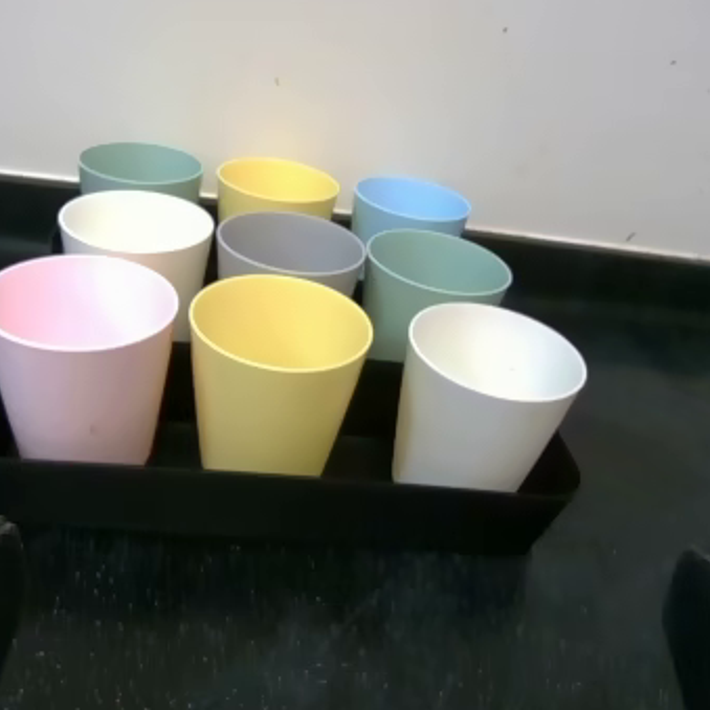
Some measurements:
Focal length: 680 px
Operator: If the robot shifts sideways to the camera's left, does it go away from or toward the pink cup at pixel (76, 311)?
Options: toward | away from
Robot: toward
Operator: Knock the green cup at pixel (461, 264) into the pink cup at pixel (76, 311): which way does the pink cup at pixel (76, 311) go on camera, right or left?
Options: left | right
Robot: left
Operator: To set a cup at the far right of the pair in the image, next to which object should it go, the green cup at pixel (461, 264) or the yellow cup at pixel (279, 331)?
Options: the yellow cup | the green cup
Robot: the green cup
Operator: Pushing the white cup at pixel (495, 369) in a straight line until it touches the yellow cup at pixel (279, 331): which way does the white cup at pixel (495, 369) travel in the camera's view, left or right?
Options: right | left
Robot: left
